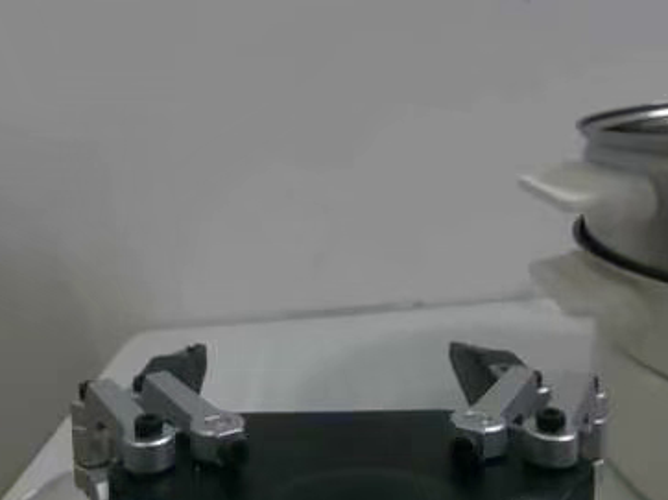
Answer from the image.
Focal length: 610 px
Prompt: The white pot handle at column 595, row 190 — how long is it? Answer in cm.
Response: 7.8 centimeters

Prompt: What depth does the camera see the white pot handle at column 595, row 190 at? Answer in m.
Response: 0.313 meters

